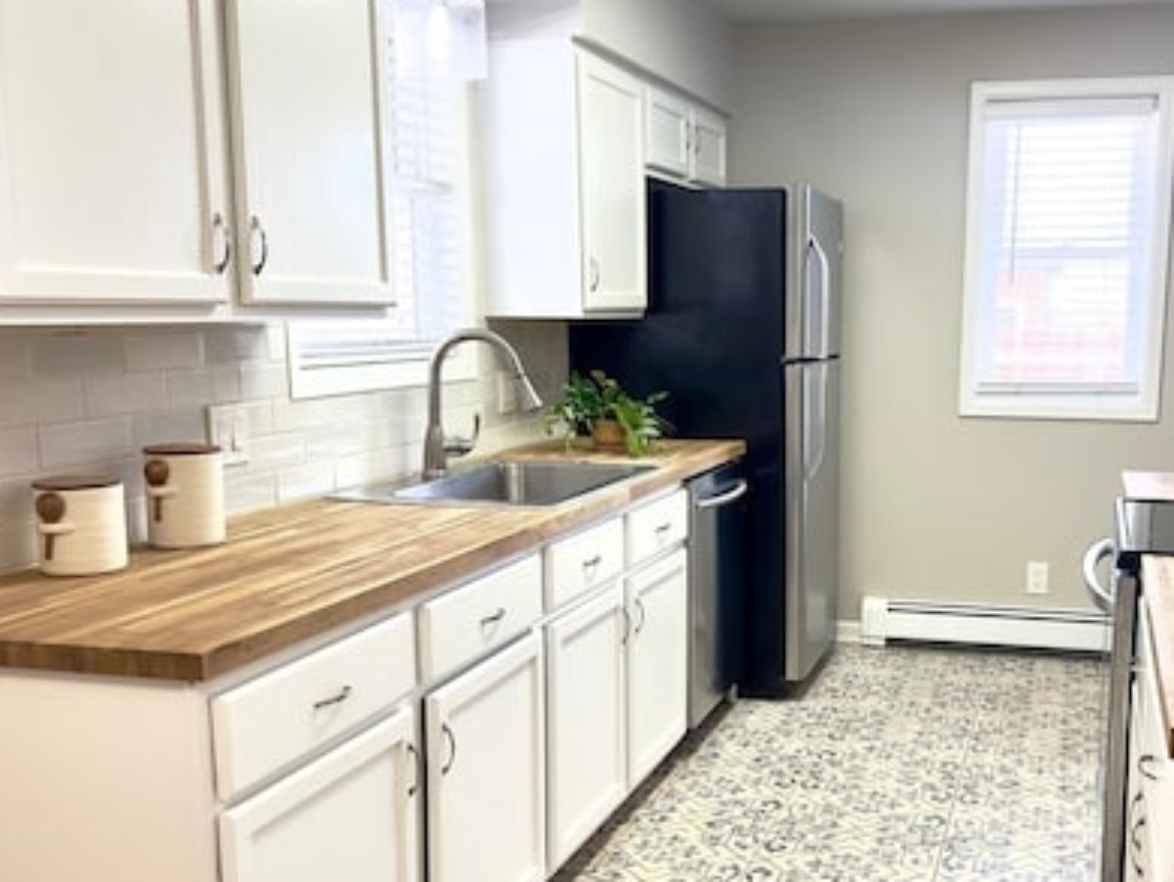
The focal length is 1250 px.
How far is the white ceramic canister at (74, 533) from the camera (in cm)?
193.0
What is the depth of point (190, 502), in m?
2.168
